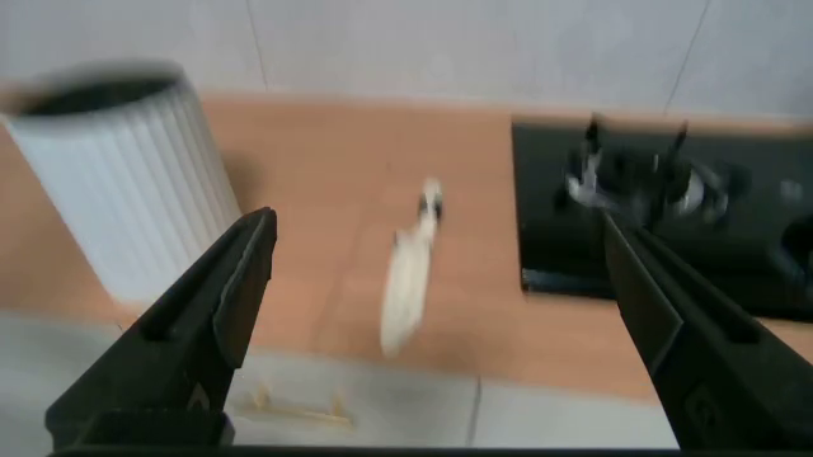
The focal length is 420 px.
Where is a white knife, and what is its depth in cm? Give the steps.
Position in the image: (409, 286)
Edge pixels: (389, 264), (428, 271)
Apparent size = √((428 - 389)² + (271 - 264)²) = 40 px
Actual size ≈ 4.2 cm
Distance from the camera = focal length × actual size / apparent size = 420 × 4.2 / 40 = 44.1 cm
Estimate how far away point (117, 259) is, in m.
0.40
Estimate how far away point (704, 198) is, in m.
0.54
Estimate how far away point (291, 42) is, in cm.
81.7
